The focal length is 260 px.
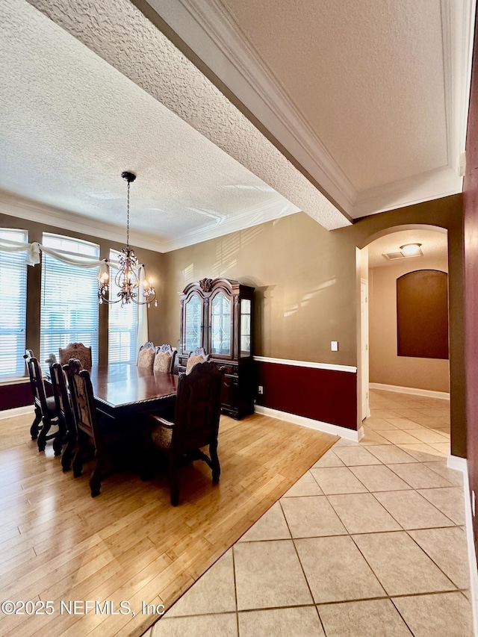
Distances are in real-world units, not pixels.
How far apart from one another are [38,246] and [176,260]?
2.31m

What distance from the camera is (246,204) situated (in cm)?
388

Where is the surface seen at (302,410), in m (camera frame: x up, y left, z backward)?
(-1.24, -0.86, -3.47)

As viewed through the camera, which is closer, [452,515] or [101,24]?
[101,24]

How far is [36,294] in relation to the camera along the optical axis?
395cm

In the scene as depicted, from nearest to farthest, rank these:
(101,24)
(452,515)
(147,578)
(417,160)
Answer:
(101,24)
(147,578)
(452,515)
(417,160)

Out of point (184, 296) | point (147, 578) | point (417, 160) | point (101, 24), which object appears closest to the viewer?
point (101, 24)

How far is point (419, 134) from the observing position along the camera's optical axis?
2.09 m

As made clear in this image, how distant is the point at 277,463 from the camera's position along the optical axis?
2.53 m

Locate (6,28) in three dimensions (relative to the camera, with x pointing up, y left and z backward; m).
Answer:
(1.69, 1.36, -1.50)

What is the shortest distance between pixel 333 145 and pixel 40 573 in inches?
140

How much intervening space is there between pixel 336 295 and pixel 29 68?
338 cm

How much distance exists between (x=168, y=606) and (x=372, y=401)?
4.48m

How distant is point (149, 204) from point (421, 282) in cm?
532

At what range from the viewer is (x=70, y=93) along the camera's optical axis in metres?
1.97

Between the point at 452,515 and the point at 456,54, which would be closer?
the point at 456,54

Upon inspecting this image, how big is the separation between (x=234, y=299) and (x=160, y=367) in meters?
1.40

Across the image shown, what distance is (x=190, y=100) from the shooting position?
1.44 metres

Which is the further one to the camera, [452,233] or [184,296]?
[184,296]

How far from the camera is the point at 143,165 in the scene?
2.88 metres

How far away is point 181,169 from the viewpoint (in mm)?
2971

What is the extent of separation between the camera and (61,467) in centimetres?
241

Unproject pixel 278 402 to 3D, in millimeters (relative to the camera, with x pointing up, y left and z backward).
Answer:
(-1210, -578, -3709)
